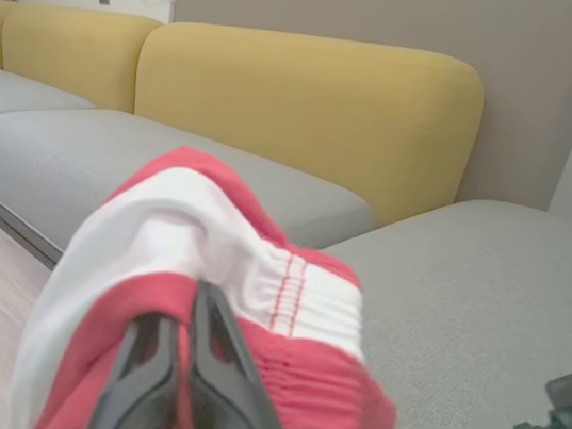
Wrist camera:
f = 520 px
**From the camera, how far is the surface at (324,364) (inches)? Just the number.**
3.9

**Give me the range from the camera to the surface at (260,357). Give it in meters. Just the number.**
0.097

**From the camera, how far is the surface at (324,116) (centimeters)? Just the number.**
141.6

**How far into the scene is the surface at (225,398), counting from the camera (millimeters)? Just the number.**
75

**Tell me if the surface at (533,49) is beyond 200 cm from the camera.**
No.

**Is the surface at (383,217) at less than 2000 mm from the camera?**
Yes.

